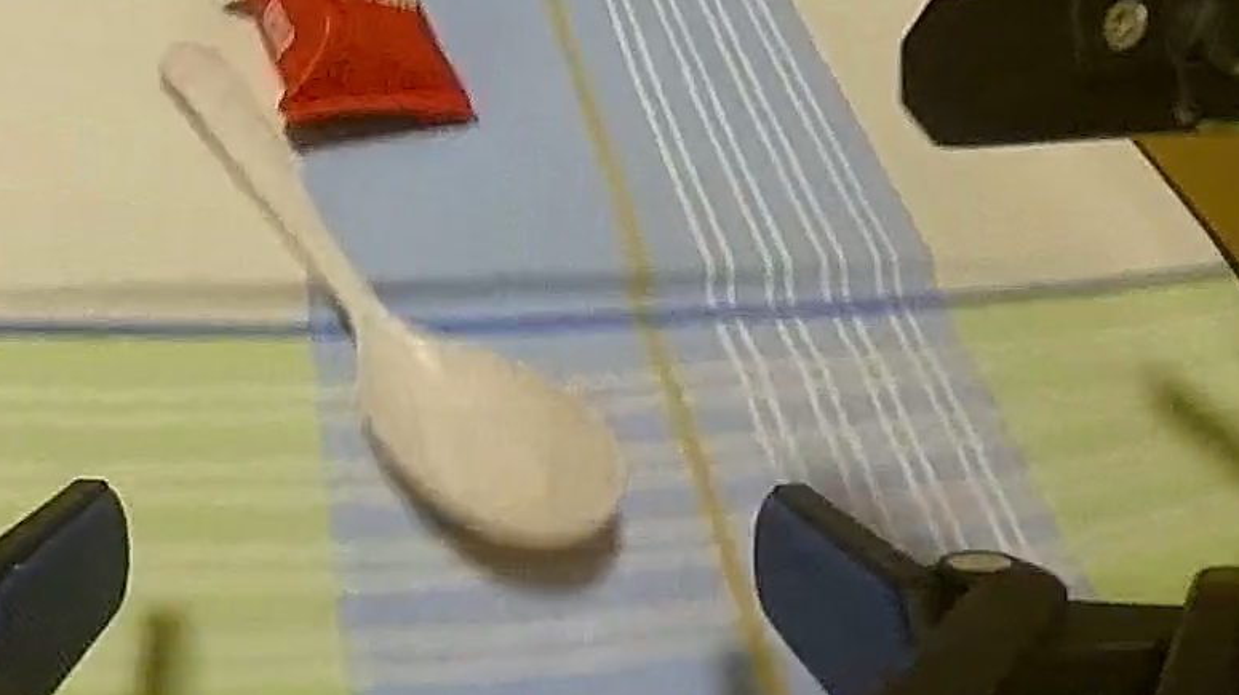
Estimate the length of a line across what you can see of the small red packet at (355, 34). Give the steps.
Actual size ≈ 3.7 cm
Edges: (279, 68), (420, 6)
Apparent size = sqrt((420 - 279)^2 + (68 - 6)^2) = 154 px
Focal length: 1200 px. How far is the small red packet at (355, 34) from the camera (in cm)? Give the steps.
Distance = focal length * actual size / apparent size = 1200 * 3.7 / 154 = 28.8 cm
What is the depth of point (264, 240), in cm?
24.2
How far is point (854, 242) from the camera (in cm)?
26.8
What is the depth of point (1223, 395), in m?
0.25
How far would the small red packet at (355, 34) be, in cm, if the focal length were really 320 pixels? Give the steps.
Distance = focal length * actual size / apparent size = 320 * 3.7 / 154 = 7.7 cm
